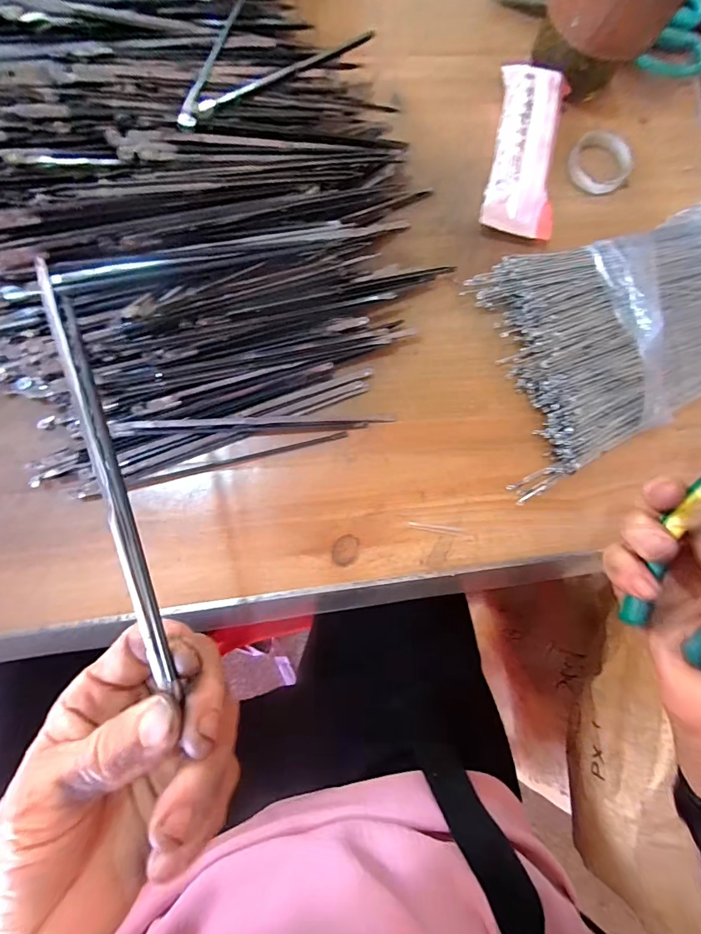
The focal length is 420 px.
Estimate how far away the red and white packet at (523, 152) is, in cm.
30.8
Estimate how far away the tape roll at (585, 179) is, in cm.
32.6
